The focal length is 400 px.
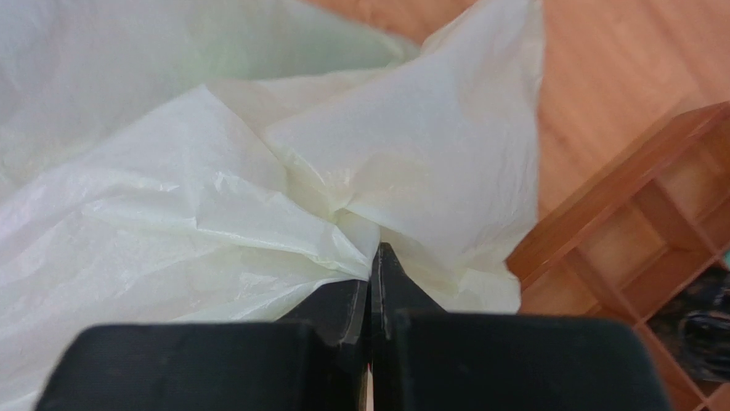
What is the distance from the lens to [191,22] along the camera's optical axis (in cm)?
33.0

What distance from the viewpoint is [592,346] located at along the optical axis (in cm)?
3.2

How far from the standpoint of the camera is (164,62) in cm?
32.8

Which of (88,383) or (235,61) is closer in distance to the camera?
(88,383)

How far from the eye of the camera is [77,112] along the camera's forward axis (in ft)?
1.06

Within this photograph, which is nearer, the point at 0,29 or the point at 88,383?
the point at 88,383

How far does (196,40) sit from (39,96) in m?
0.13

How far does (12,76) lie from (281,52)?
212mm

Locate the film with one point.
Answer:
(259, 170)

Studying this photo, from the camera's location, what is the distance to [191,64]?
1.083ft

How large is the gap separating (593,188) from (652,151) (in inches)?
2.19

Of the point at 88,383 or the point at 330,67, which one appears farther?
the point at 330,67

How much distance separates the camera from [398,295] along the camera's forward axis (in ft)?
0.30

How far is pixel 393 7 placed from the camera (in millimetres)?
350

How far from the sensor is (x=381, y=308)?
84 millimetres

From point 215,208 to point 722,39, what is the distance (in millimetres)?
480

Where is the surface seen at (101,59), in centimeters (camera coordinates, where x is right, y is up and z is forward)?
(-21.5, 12.0, 32.4)

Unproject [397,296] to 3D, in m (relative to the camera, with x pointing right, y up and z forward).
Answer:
(0.007, -0.021, 0.092)
